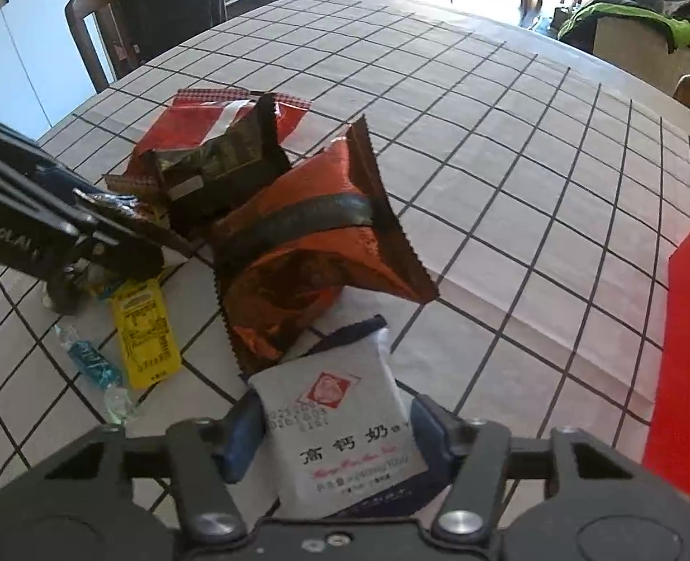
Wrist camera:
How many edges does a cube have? Twelve.
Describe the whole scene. A cluster of wrapped snacks in red, brown, orange, yellow, blue and white lies on a light tablecloth with dark grid lines. Black gripper parts fill the bottom edge, and another dark mechanical part reaches in from the left. Part of a chair and a bright green item are visible in the background.
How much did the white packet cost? The photo can't tell.
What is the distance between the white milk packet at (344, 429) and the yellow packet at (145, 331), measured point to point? 0.099 m
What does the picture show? It shows several wrapped snacks on a table with a checked cloth, seen from a gripper's camera.
